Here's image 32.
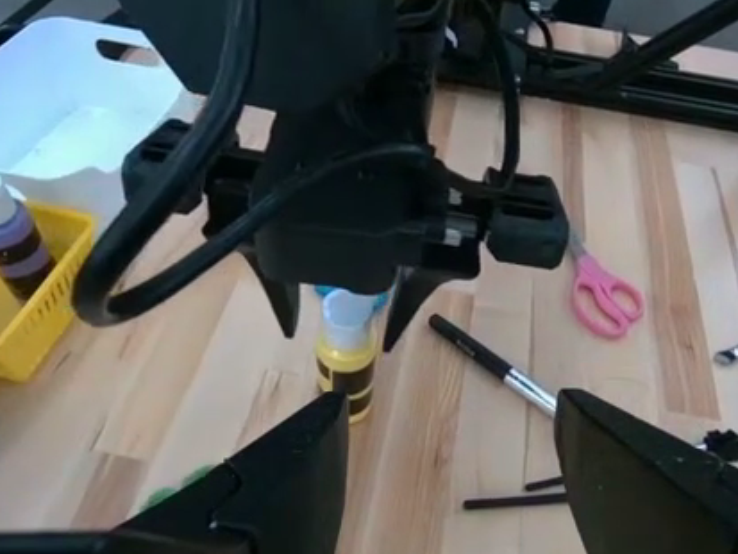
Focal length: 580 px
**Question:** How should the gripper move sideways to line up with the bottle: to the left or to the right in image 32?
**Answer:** left

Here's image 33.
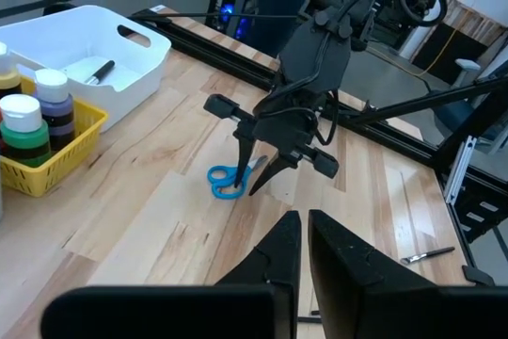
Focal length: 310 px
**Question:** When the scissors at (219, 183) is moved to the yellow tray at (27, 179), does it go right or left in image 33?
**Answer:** left

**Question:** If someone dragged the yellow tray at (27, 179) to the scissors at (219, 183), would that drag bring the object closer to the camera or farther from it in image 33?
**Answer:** farther

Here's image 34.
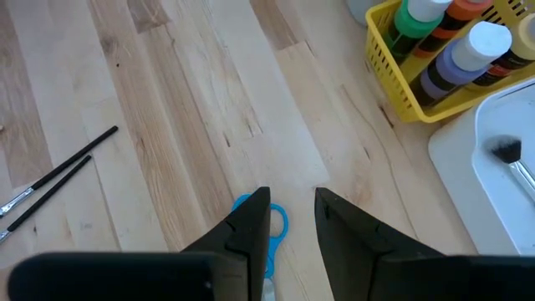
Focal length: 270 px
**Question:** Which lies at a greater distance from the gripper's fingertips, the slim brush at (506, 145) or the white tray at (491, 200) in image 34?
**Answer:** slim brush

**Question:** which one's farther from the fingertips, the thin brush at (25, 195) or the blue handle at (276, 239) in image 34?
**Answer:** thin brush

